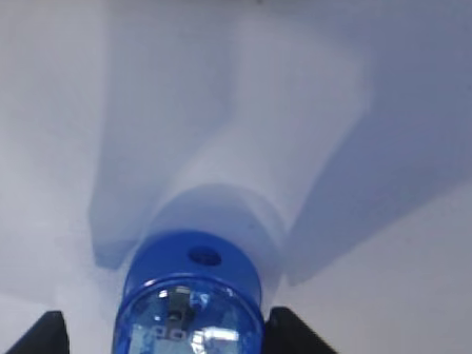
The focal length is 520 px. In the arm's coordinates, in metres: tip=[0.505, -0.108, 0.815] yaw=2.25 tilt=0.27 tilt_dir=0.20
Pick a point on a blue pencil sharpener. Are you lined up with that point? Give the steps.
Blue pencil sharpener: pixel (189, 322)
Going straight down, the gripper lands at: (161, 324)
Error right in the image ≈ 0.006 m
Error up in the image ≈ 0.001 m
Image right, in the arm's axes = (cos(yaw), sin(yaw)) = (cos(2.25), sin(2.25)) = (-0.628, 0.778)
Image up, in the arm's axes = (-sin(yaw), cos(yaw)) = (-0.778, -0.628)
Move = error right * image right + error up * image up = 0.006 * (-0.628, 0.778) + 0.001 * (-0.778, -0.628) = (-0.005, 0.004) m
Goal = tip + move = (0.505, -0.108) + (-0.005, 0.004) = (0.500, -0.104) m
Distance to move = sqrt((-0.005)^2 + 0.004^2) = 0.006 m
Lined up (within 0.02 m)? 0.006 < 0.02, so yes
